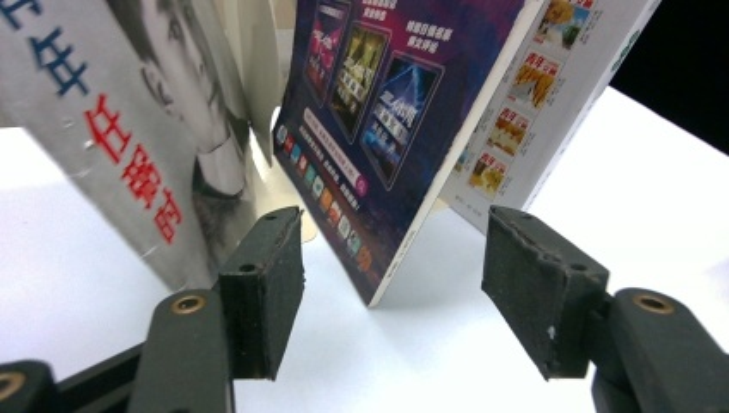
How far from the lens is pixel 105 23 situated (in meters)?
0.12

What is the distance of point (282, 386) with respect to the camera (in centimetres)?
19.5

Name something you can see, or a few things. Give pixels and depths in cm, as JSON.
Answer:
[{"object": "dark purple-covered book", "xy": [387, 121], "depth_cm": 20.5}]

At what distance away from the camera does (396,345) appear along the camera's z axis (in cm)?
22.0

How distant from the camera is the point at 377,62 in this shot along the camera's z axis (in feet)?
0.68

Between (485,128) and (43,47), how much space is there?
0.24 meters

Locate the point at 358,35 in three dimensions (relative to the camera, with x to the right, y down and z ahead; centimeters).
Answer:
(-0.3, -10.1, 22.0)

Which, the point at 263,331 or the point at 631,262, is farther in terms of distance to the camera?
the point at 631,262

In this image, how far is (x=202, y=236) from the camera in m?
0.17

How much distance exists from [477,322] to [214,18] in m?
0.27

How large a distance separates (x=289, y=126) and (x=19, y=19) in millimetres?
226

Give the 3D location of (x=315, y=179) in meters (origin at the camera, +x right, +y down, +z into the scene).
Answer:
(-0.036, -0.020, 0.280)

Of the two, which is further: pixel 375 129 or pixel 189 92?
pixel 375 129

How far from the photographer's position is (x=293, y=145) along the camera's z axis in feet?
1.01

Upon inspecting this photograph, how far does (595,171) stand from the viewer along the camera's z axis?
1.286 feet

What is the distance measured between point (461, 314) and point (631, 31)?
18.1 centimetres

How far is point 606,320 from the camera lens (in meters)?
0.07

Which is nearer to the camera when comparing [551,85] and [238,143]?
[551,85]
